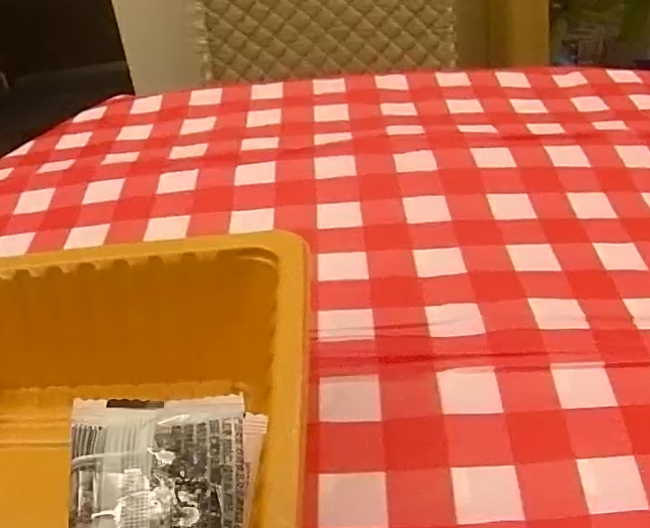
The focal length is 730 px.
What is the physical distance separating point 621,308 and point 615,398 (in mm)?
68

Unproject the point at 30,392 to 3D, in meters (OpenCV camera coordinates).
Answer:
(-0.147, 0.063, 0.347)

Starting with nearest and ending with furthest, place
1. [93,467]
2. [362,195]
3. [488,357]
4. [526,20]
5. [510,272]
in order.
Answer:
[93,467] < [488,357] < [510,272] < [362,195] < [526,20]

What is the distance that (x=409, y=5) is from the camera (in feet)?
3.86

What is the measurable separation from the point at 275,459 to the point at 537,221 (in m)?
0.28

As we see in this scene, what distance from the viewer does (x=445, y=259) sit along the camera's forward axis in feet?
1.39

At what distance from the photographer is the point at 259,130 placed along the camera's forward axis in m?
0.59

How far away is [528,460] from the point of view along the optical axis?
0.30 metres

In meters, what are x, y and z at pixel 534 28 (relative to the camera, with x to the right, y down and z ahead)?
(0.336, -0.366, 1.086)

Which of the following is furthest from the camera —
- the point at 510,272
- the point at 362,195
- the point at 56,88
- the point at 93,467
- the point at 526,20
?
the point at 56,88

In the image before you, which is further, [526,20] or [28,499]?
[526,20]

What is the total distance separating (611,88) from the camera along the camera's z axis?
619 millimetres

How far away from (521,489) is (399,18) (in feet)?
3.38

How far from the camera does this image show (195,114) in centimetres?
62.7

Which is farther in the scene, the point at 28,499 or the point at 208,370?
the point at 208,370

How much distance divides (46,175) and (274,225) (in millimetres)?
210

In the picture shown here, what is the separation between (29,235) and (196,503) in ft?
1.30

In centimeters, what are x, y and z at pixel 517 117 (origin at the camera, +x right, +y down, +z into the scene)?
(15.8, -11.9, 58.1)

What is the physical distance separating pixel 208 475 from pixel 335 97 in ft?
1.71

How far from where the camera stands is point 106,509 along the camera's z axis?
134 mm

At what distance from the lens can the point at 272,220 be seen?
0.47 meters

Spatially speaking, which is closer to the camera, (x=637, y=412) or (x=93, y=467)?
(x=93, y=467)

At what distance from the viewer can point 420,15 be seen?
3.887 feet
